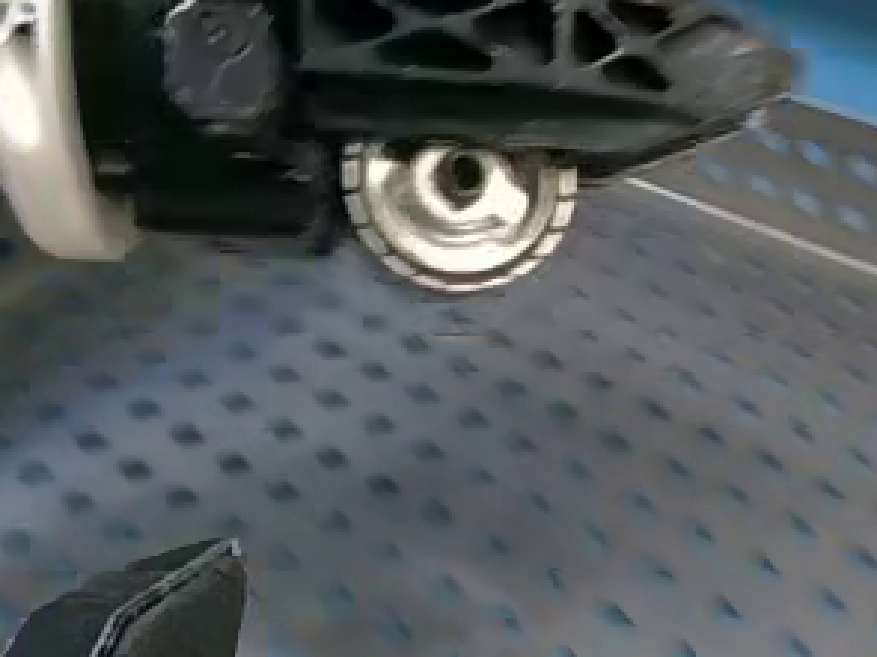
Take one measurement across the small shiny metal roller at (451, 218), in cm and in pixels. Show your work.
Real size ~ 3.2 cm
Edge pixels: (349, 218), (569, 218)
Size in pixels = 569 - 349 = 220 px
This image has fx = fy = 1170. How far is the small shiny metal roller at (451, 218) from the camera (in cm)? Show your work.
Distance = focal length * real size / size in pixels = 1170 * 3.2 / 220 = 17.0 cm
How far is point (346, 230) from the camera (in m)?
0.18
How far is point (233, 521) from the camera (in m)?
0.25
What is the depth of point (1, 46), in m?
0.15
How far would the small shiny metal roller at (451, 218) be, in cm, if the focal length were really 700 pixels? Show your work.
Distance = focal length * real size / size in pixels = 700 * 3.2 / 220 = 10.2 cm
